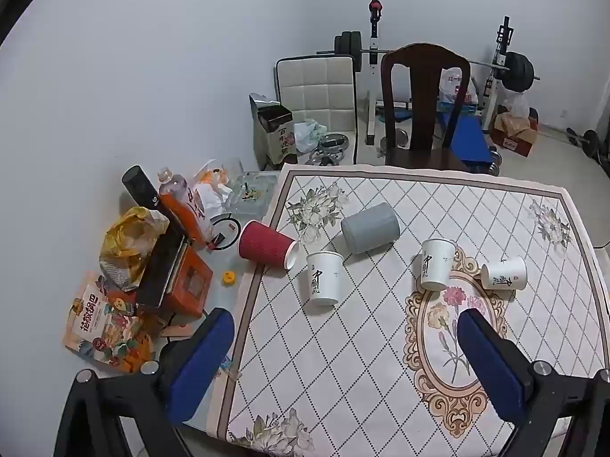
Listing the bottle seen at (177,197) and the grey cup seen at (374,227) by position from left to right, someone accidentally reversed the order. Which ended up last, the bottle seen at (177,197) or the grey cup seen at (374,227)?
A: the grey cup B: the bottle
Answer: B
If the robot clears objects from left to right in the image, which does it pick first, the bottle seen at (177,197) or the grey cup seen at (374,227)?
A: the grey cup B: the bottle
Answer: B
